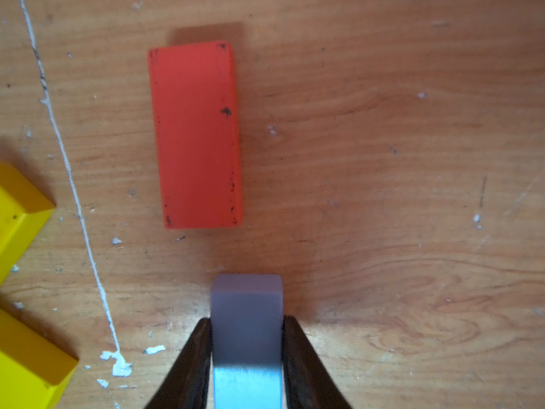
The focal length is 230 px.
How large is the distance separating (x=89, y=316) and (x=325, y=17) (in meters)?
0.164

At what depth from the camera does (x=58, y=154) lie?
9.3cm

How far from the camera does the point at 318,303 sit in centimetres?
10.7

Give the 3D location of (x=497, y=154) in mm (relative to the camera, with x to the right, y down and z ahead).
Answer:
(87, -18, 99)

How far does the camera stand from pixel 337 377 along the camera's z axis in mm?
113

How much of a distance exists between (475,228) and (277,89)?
0.097 meters

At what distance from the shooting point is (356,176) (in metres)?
0.099

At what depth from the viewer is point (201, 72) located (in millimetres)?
77

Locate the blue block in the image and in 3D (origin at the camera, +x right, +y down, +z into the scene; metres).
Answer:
(246, 293), at (-0.010, 0.032, 0.087)

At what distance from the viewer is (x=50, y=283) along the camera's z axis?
102 millimetres

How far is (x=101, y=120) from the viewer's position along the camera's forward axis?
92mm

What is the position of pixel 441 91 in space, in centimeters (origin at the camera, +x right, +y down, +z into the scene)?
(6.4, -4.1, 9.5)

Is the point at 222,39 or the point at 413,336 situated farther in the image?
the point at 413,336

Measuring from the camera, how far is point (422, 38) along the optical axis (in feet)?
0.300

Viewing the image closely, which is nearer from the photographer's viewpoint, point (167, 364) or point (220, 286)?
point (220, 286)

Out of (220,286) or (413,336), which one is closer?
(220,286)

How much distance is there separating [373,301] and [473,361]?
0.051m

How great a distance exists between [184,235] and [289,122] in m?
0.065

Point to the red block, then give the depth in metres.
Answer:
(197, 134), 0.080 metres
